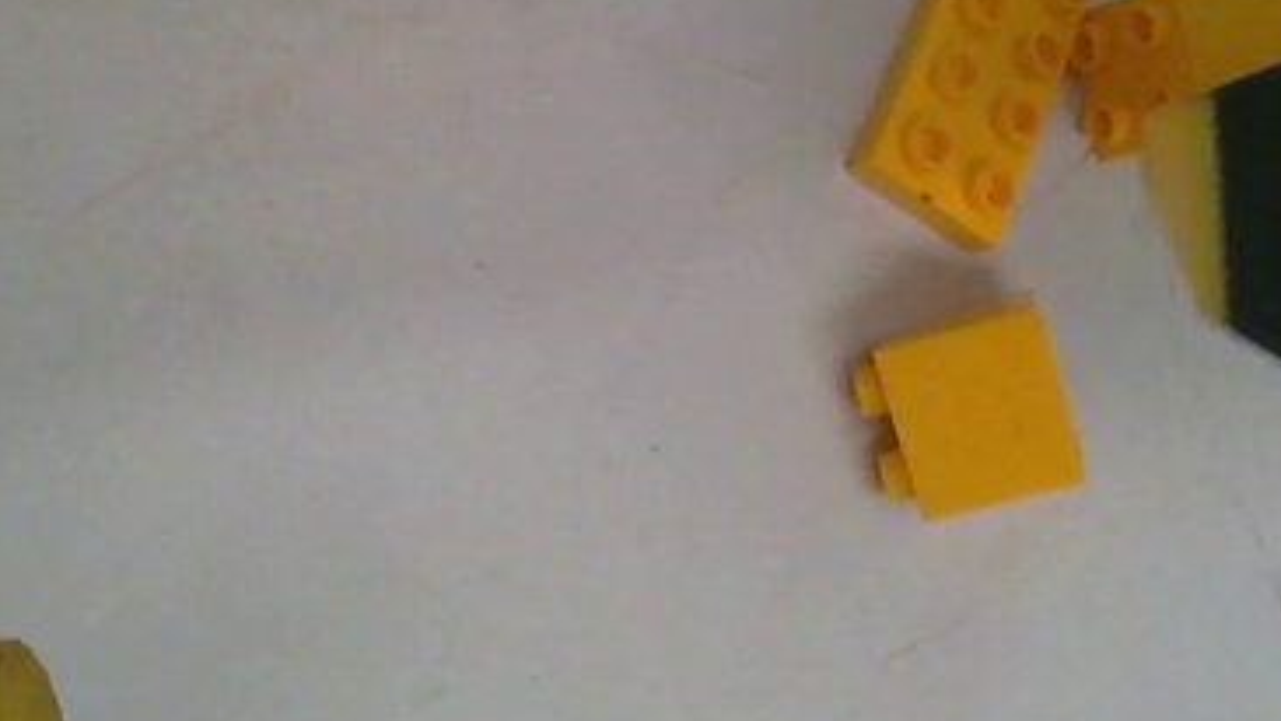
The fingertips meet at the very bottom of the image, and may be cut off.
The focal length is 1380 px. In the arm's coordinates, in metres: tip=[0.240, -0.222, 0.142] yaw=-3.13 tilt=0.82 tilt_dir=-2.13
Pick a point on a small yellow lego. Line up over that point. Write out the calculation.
Small yellow lego: at (974, 393)
Going straight down, the gripper lands at: (317, 603)
Error right in the image ≈ 0.106 m
Error up in the image ≈ 0.032 m
Image right, in the arm's axes = (cos(yaw), sin(yaw)) = (cos(-3.13), sin(-3.13)) = (-1.000, -0.012)
Image up, in the arm's axes = (-sin(yaw), cos(yaw)) = (0.012, -1.000)
Move = error right · image right + error up · image up = 0.106 · (-1.000, -0.012) + 0.032 · (0.012, -1.000) = (-0.106, -0.033) m
Goal = tip + move = (0.240, -0.222) + (-0.106, -0.033) = (0.134, -0.255) m
Distance to move = √((-0.106)² + (-0.033)²) = 0.111 m
Lined up to begin with (within 0.02 m)? 0.111 ≥ 0.02, so no
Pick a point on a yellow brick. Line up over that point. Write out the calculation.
Yellow brick: at (1167, 43)
Going straight down, the gripper lands at: (317, 603)
Error right in the image ≈ 0.150 m
Error up in the image ≈ 0.099 m
Image right, in the arm's axes = (cos(yaw), sin(yaw)) = (cos(-3.13), sin(-3.13)) = (-1.000, -0.012)
Image up, in the arm's axes = (-sin(yaw), cos(yaw)) = (0.012, -1.000)
Move = error right · image right + error up · image up = 0.150 · (-1.000, -0.012) + 0.099 · (0.012, -1.000) = (-0.149, -0.101) m
Goal = tip + move = (0.240, -0.222) + (-0.149, -0.101) = (0.091, -0.323) m
Distance to move = √((-0.149)² + (-0.101)²) = 0.180 m
Lined up to begin with (within 0.02 m)? 0.180 ≥ 0.02, so no
